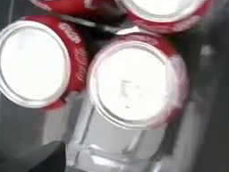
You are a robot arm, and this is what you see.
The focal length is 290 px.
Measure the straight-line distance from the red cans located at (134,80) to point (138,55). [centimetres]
1.5 cm.

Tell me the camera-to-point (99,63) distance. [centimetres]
17.2 cm.

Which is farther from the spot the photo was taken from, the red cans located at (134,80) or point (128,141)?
Point (128,141).

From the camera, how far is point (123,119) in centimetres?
17.5 cm.

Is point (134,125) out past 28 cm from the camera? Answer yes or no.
No.

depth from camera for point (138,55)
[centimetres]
16.8 cm.

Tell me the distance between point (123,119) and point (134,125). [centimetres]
0.7 cm.

